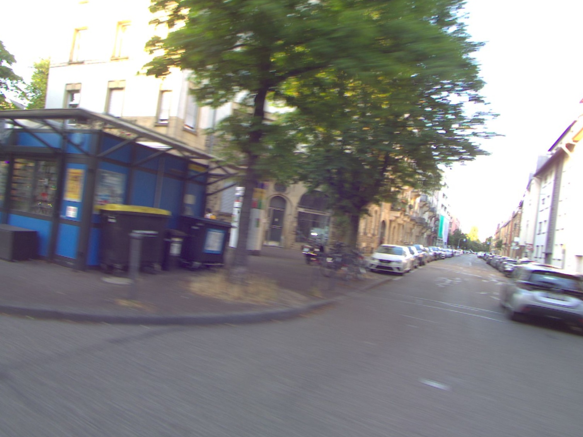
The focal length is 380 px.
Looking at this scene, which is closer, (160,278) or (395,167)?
(160,278)

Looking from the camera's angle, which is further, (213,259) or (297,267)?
(297,267)

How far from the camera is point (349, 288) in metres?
11.7

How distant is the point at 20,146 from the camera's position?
25.7 feet

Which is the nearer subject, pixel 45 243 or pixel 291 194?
pixel 45 243

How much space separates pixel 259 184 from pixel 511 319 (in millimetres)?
7482

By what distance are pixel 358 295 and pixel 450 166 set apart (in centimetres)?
820

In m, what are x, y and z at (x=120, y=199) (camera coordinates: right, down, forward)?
(-3.58, -0.38, 7.82)

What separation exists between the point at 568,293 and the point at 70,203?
11.4m

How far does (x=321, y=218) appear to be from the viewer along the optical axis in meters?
27.1

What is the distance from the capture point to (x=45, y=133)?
7.86 m

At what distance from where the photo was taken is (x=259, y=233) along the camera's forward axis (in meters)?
16.9

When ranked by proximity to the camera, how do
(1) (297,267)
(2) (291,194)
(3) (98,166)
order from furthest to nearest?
(2) (291,194)
(1) (297,267)
(3) (98,166)

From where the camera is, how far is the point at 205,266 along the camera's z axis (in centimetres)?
993

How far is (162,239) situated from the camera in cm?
779

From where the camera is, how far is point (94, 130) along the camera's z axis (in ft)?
23.4

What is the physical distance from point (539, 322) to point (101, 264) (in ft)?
37.2

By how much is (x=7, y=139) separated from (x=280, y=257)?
11.9 metres

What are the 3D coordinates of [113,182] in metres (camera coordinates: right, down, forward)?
(-3.62, -0.71, 7.62)

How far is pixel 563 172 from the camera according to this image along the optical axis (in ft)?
130

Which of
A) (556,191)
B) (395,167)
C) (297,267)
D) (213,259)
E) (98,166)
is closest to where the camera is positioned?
(98,166)

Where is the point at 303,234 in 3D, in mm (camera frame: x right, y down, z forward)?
(863, 1168, 28883)

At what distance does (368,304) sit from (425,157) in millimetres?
6423
